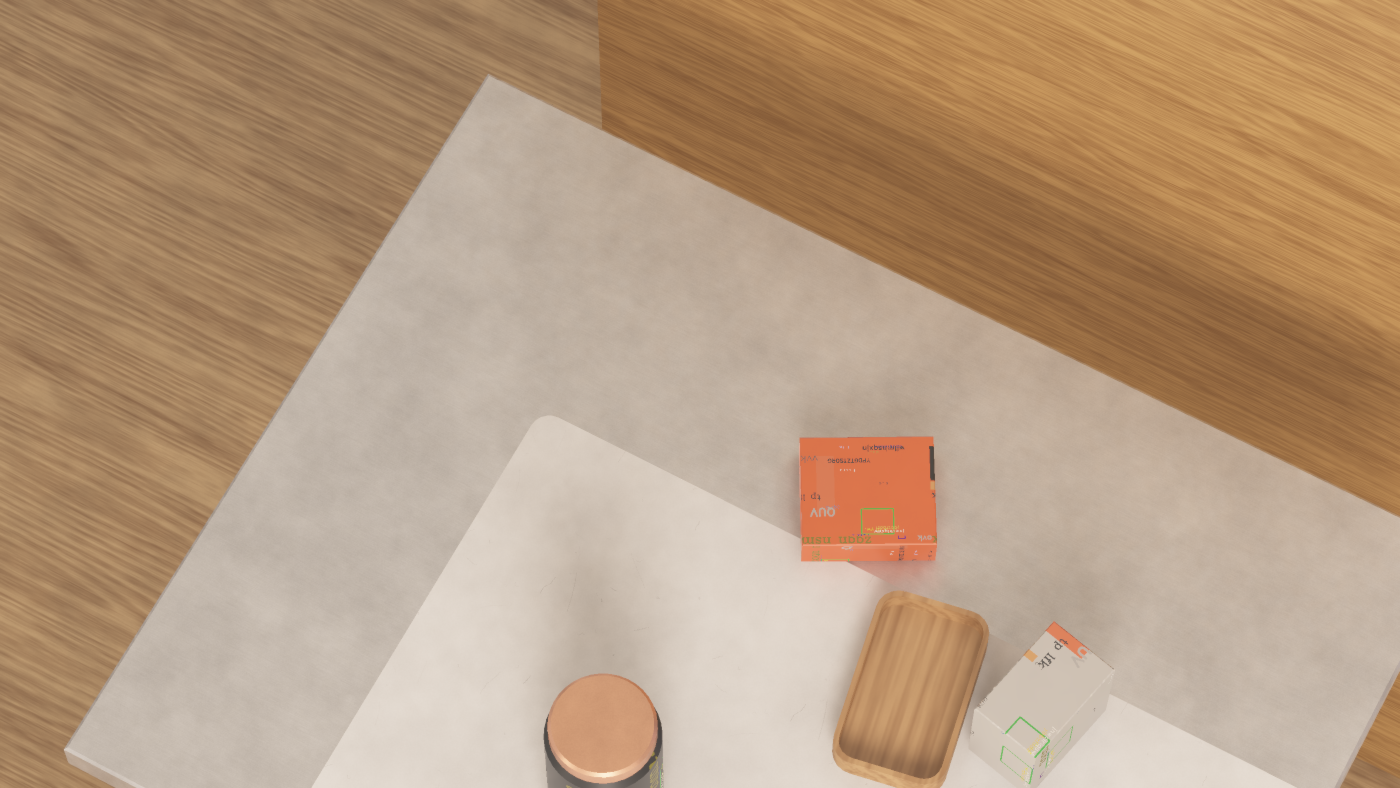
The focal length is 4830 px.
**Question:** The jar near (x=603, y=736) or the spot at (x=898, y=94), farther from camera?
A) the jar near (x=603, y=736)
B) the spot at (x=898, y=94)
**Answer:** B)

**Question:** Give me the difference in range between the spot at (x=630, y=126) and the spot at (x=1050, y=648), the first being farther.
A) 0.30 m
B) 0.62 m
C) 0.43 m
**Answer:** B)

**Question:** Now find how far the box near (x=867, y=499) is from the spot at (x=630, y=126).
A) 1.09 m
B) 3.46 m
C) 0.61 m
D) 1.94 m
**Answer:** C)

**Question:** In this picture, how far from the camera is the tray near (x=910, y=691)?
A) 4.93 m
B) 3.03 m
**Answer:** B)

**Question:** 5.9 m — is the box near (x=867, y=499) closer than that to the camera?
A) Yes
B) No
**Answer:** A)

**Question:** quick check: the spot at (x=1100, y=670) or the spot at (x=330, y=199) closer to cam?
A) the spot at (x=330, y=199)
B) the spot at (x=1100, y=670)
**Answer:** B)

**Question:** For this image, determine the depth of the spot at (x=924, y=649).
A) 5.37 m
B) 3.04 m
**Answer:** B)

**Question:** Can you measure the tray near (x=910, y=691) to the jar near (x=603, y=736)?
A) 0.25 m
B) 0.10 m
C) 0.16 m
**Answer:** A)

